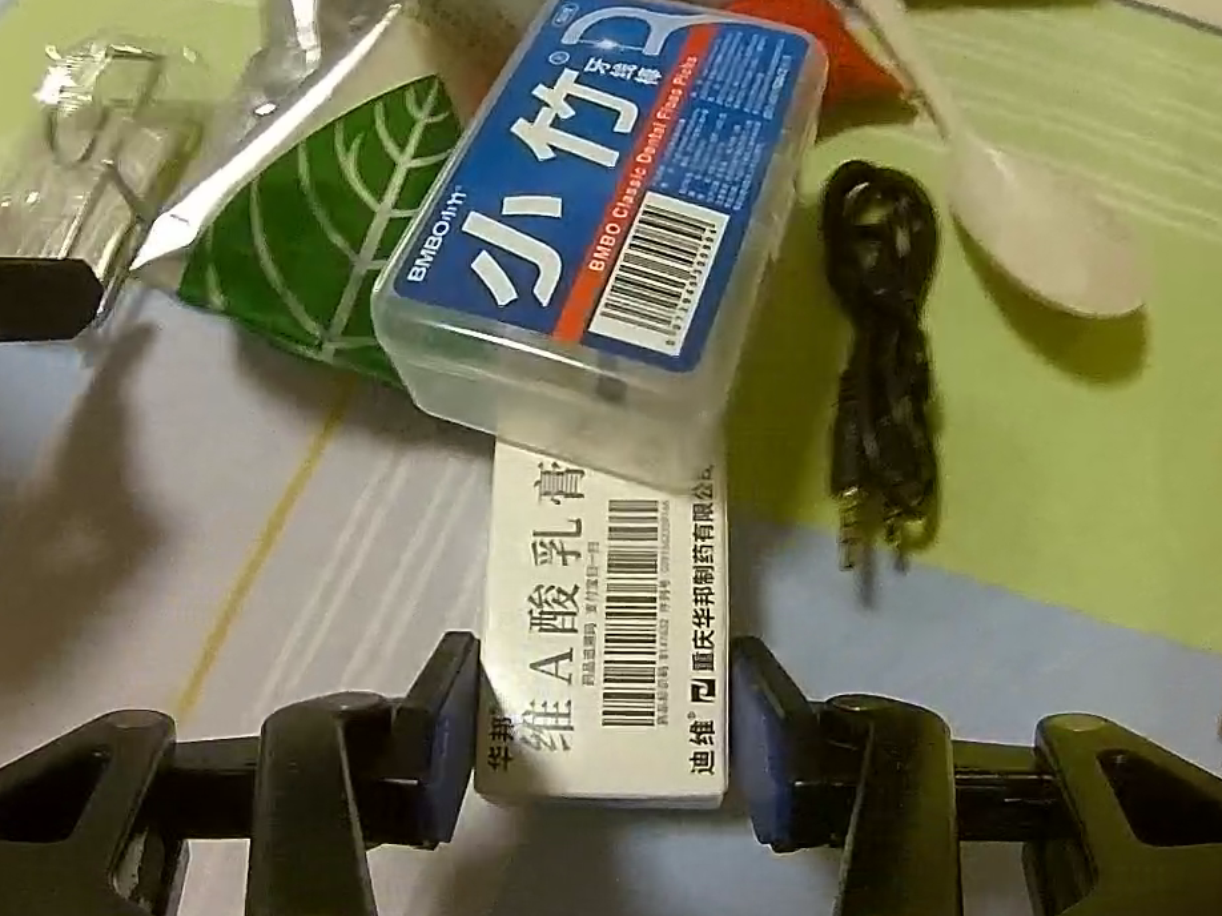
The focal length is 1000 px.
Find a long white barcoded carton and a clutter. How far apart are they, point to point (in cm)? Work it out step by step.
Long white barcoded carton: at (607, 578), depth ≈ 14.1 cm
Clutter: at (571, 289), depth ≈ 14.6 cm
Difference across the image ≈ 4.2 cm
Depth difference = 14.6 − 14.1 = 0.5 cm
Total distance = √(difference across the image² + depth difference²) = √(4.2² + 0.5²) = 4.2 cm
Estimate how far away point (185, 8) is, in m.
0.28
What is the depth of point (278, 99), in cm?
19.3
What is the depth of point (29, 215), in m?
0.21
